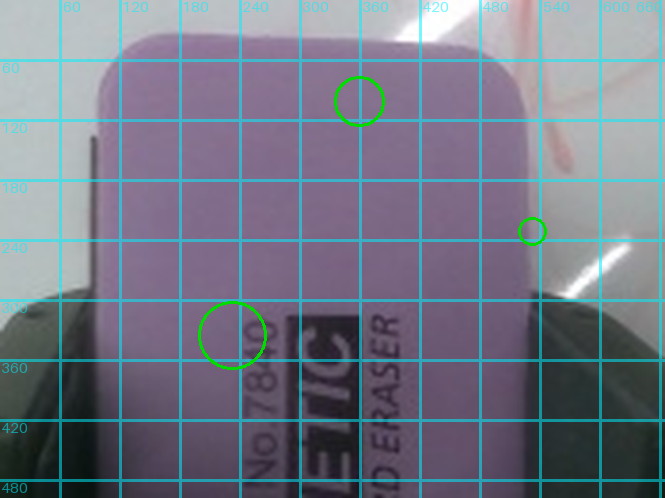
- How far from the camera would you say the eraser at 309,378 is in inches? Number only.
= 3.5
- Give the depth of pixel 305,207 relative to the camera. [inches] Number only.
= 3.6
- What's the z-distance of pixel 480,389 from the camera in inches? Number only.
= 3.7
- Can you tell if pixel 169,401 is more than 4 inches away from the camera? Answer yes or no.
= No.
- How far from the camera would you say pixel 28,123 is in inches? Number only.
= 4.8
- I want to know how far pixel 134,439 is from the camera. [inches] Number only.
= 3.4
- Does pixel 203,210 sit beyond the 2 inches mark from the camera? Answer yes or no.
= Yes.
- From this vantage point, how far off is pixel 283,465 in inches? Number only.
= 3.5
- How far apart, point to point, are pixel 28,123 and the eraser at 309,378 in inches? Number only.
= 2.5
